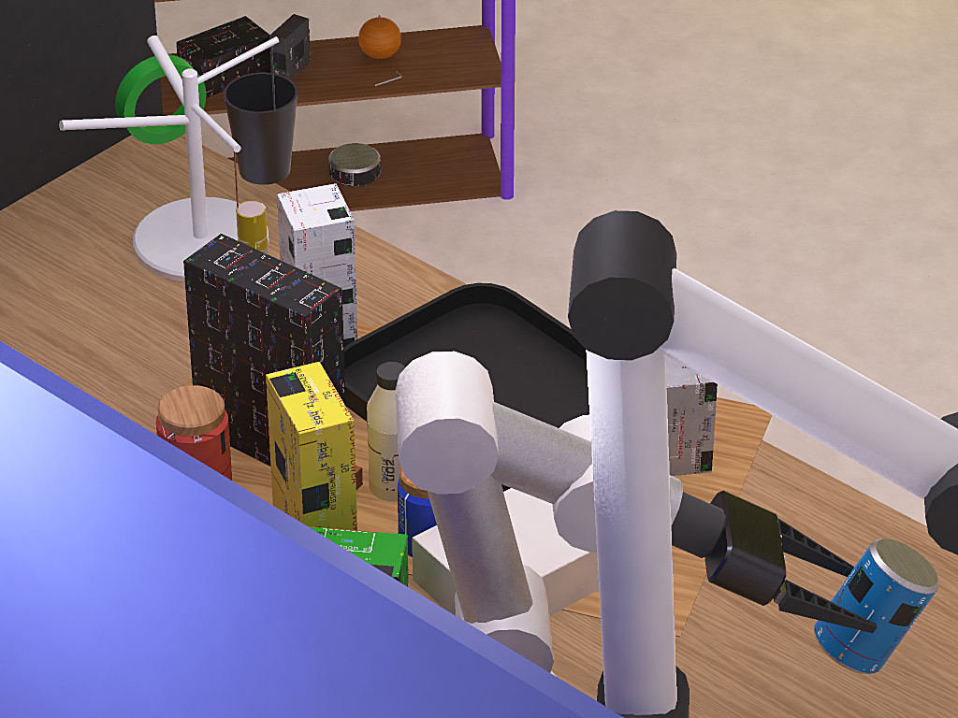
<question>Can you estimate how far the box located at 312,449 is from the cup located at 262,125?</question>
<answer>About 0.60 m apart.</answer>
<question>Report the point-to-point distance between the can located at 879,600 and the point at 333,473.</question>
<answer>Around 0.56 m, point to point.</answer>
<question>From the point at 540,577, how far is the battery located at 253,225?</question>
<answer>Around 0.68 m, point to point.</answer>
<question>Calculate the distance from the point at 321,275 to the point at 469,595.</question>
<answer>Somewhere around 0.60 m.</answer>
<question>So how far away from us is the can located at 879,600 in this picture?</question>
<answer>Somewhere near 2.76 m.</answer>
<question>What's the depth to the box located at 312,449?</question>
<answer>It's about 2.95 m away.</answer>
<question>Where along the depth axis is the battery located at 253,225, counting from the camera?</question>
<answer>Close to 3.32 m.</answer>
